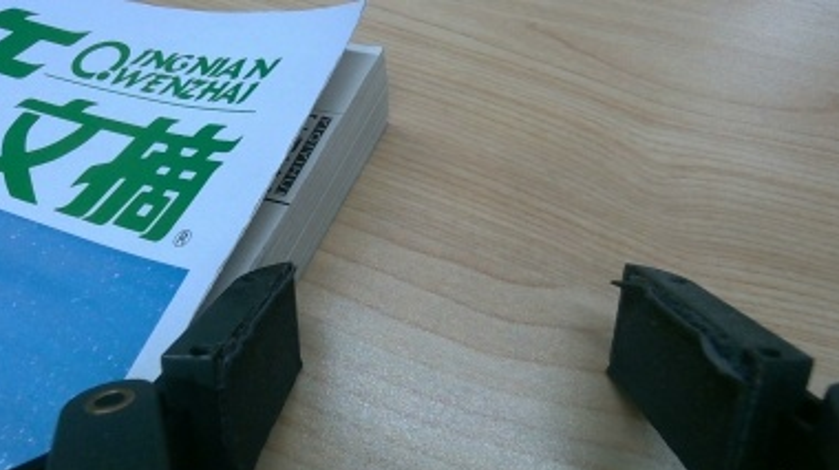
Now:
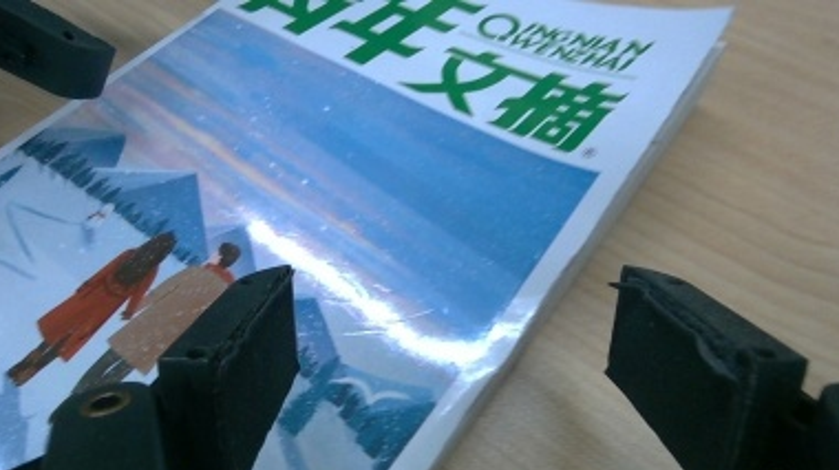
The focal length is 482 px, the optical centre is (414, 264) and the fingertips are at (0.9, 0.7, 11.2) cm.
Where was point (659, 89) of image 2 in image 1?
[276, 124]
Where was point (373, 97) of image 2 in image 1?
out of view
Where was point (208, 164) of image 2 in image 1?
out of view
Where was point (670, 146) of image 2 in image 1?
[353, 185]
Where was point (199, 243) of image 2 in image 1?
out of view
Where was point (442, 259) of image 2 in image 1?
out of view
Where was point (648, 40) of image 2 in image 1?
[275, 56]
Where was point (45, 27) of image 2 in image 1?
out of view
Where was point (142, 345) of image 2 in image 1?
out of view
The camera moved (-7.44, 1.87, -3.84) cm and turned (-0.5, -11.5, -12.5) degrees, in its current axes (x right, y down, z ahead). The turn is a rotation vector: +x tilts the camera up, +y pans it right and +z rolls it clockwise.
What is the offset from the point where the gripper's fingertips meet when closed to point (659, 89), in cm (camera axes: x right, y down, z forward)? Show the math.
Match in image 1: (276, 124)
Lens distortion: small
Without the rotation = (276, 124) rotated by (0.5, 11.5, 12.5) degrees = (408, 108)
Disparity in x = 408 - 659 = -251 px
Pixels from centre = 408 - 414 = -6 px
Depth = (focal length × move right - pixels from centre × move ahead) / disparity = (482 × (-7.44) - (-6) × (-3.84)) / (-251) = (-3586.08 - 23.04) / (-251) = -3609.12 / (-251) = 14.4 cm
Right of the camera = (x - centre x) × depth / focal length = (659 - 414) × 14.4 / 482 = 7.3 cm
Down from the camera = (y - centre y) × depth / focal length = (89 - 264) × 14.4 / 482 = -5.2 cm
Offset = (right, down, depth) - fingertips = (7.3, -5.2, 14.4) - (0.9, 0.7, 11.2) = (6.4, -5.9, 3.2) cm
Would the fingertips close on that exact spot? no
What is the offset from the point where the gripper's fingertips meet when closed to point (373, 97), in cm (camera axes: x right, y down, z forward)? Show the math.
Match in image 1: out of view, so can't triangulate
Estimated depth ≈ 16.5 cm
Right of the camera = (x - centre x) × depth / focal length = (373 - 414) × 16.5 / 482 = -1.4 cm
Down from the camera = (y - centre y) × depth / focal length = (97 - 264) × 16.5 / 482 = -5.7 cm
Offset = (right, down, depth) - fingertips = (-1.4, -5.7, 16.5) - (0.9, 0.7, 11.2) = (-2.3, -6.4, 5.3) cm
Would the fingertips close on that exact spot? no
